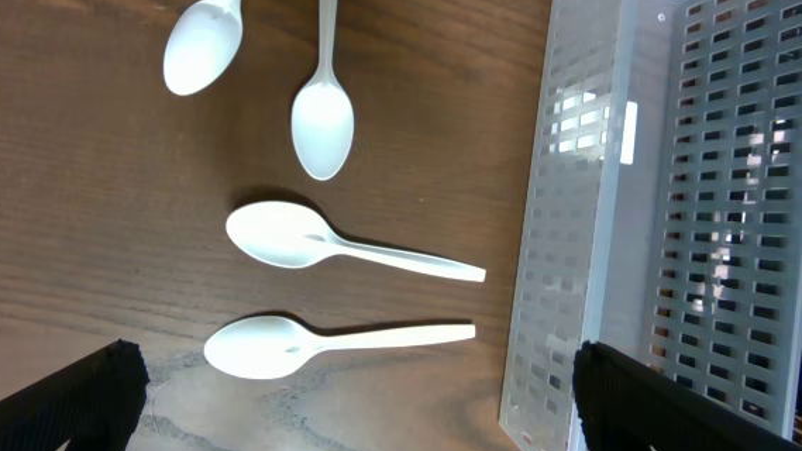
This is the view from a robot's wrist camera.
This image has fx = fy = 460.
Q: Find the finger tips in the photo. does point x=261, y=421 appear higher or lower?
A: lower
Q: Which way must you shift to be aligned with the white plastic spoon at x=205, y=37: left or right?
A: left
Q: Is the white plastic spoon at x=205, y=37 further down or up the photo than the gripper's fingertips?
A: up
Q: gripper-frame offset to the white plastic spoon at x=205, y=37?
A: left: 8.5 cm, up: 4.4 cm, forward: 20.7 cm
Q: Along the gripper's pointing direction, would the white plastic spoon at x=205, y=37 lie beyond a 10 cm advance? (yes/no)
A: yes
